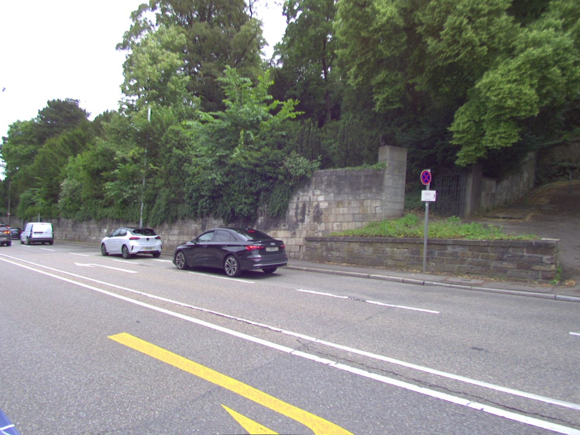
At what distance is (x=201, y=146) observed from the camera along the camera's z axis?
17034mm

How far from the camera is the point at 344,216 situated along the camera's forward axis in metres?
13.7

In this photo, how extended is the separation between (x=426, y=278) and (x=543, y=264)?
2.68 meters

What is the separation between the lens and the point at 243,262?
10.0 metres

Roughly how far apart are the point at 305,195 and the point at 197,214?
7310mm

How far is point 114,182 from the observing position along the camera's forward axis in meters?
25.6

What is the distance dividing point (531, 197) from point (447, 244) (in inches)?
474

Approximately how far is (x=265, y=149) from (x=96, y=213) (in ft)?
65.2

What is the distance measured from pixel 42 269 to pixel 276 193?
8.72 metres

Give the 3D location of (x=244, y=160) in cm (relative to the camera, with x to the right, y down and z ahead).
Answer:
(-192, -236, 1522)

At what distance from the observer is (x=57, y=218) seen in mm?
35728

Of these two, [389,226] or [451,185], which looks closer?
[389,226]

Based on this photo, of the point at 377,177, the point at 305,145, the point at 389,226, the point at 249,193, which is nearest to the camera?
the point at 389,226

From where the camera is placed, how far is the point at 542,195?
1953cm

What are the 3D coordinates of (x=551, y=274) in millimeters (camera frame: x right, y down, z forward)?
(6264, 1320, 9176)

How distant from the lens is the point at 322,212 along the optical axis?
14.0m

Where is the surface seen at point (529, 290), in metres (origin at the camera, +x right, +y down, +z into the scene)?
(5.24, 1.56, 8.38)

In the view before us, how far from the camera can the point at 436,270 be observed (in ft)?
35.6

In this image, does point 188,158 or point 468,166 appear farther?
point 188,158

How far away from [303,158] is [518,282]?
26.7 ft

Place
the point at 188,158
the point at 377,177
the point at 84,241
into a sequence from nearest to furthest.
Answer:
the point at 377,177 < the point at 188,158 < the point at 84,241

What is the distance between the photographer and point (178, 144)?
19.9 meters
